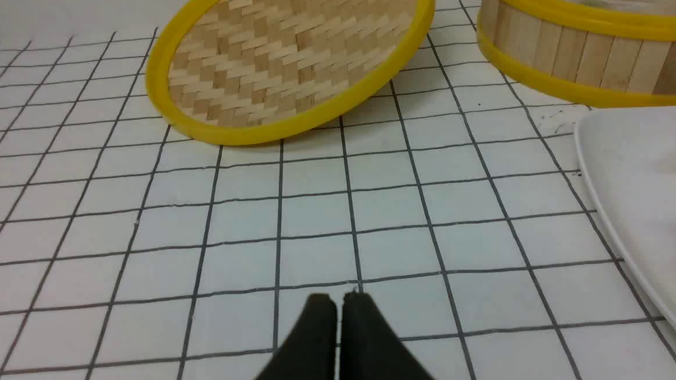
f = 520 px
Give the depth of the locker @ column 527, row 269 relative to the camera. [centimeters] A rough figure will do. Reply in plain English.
This photo doesn't show any locker.
